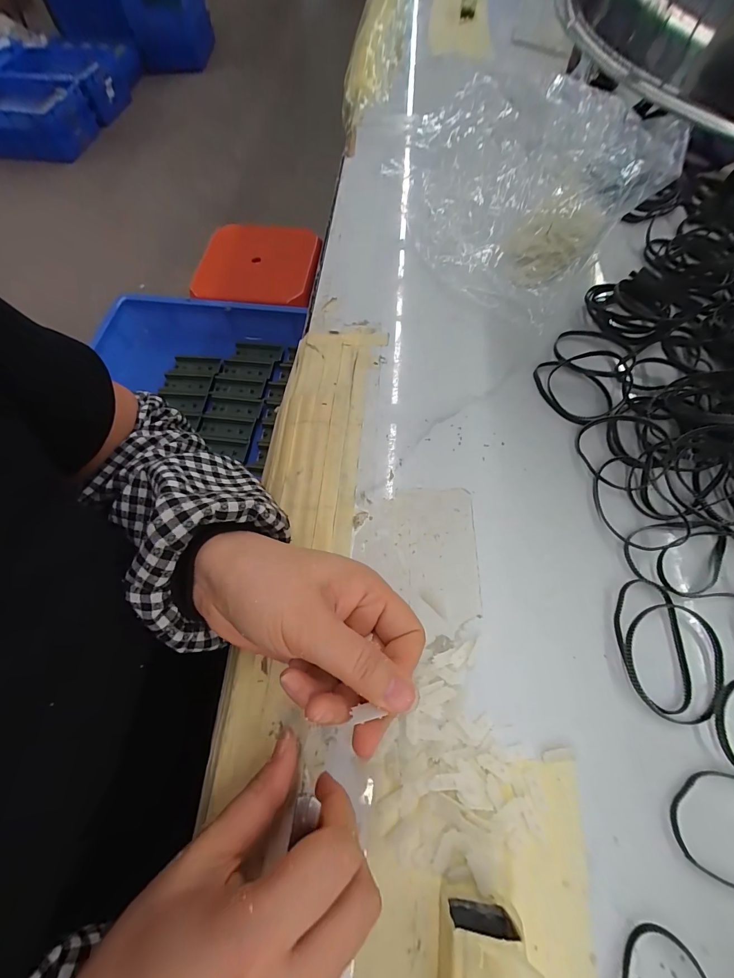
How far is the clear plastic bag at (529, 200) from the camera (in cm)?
34.7
